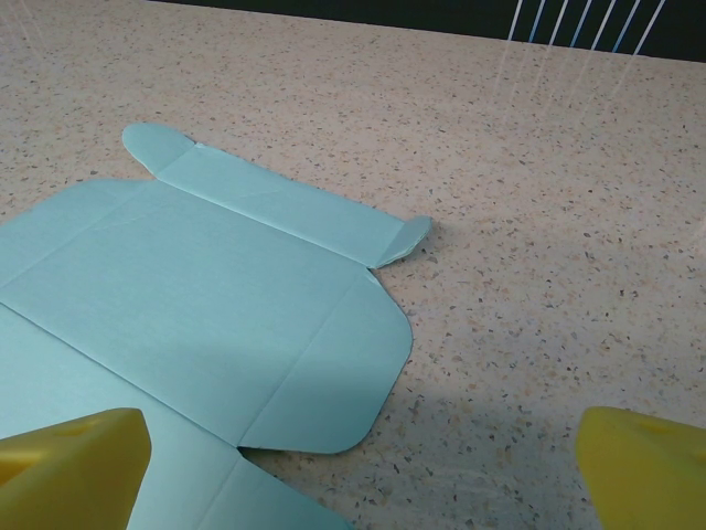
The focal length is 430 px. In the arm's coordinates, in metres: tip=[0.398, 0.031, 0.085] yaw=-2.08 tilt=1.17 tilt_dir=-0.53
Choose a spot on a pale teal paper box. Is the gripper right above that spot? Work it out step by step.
Pale teal paper box: at (206, 297)
Where the gripper would land: (350, 509)
Offset right in the image ≈ -0.068 m
Offset up in the image ≈ 0.089 m
Image right, in the arm's axes = (cos(yaw), sin(yaw)) = (cos(-2.08), sin(-2.08)) = (-0.487, -0.873)
Image up, in the arm's axes = (-sin(yaw), cos(yaw)) = (0.873, -0.487)
Move = offset right · image right + offset up · image up = -0.068 · (-0.487, -0.873) + 0.089 · (0.873, -0.487) = (0.111, 0.016) m
Target = tip + move = (0.398, 0.031) + (0.111, 0.016) = (0.509, 0.047) m
Distance to move = √(0.111² + 0.016²) = 0.112 m
Lined up (within 0.02 m)? 0.112 ≥ 0.02, so no
